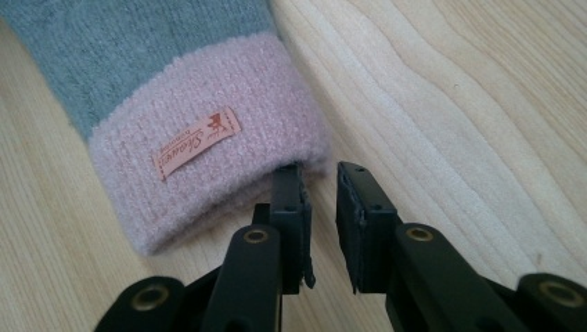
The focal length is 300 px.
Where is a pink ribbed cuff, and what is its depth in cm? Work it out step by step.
Pixel: (238, 75)
Opposite edges: (104, 185), (308, 88)
Apparent size = √((308 − 104)² + (185 − 88)²) = 226 px
Physical size ≈ 8.2 cm
Depth = focal length × physical size ÷ apparent size = 300 × 8.2 ÷ 226 = 10.9 cm
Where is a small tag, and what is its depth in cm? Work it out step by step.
Pixel: (216, 127)
Opposite edges: (155, 166), (234, 116)
Apparent size = √((234 − 155)² + (166 − 116)²) = 93 px
Physical size ≈ 3.1 cm
Depth = focal length × physical size ÷ apparent size = 300 × 3.1 ÷ 93 = 10.0 cm
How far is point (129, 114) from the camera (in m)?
0.109
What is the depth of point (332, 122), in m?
0.133
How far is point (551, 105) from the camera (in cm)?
12.7
